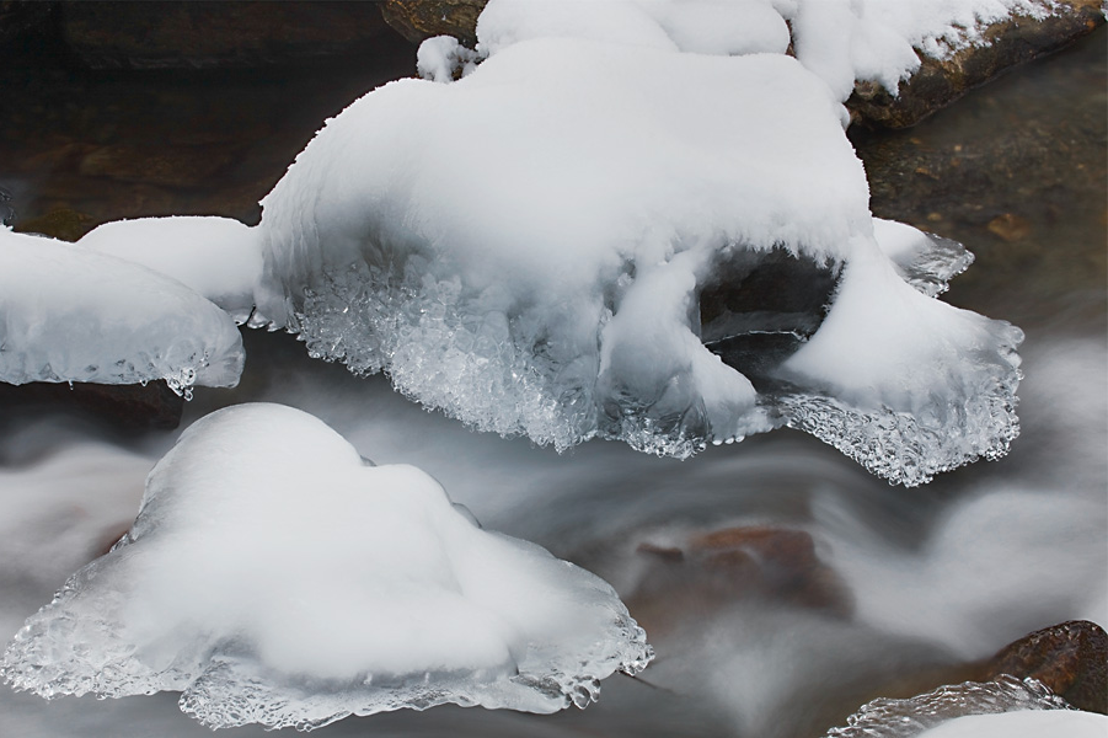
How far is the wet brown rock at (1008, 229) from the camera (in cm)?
406.6
